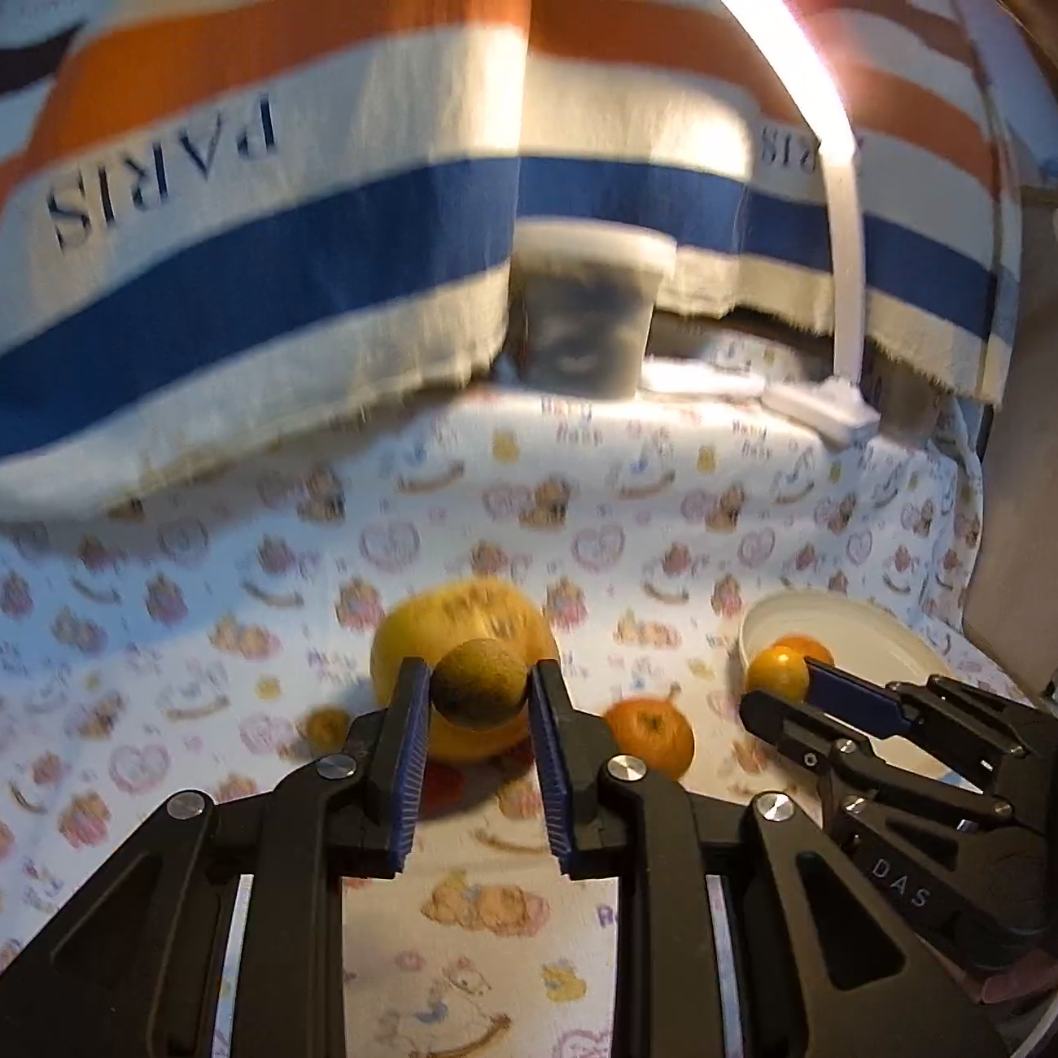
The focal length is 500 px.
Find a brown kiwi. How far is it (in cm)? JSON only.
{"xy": [481, 682], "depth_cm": 11.2}
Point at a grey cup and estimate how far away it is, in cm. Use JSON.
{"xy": [587, 314], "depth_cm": 25.9}
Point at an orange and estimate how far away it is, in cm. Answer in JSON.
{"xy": [649, 733], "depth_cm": 20.1}
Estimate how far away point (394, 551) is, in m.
0.298
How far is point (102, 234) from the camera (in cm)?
15.3
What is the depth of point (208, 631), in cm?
28.5
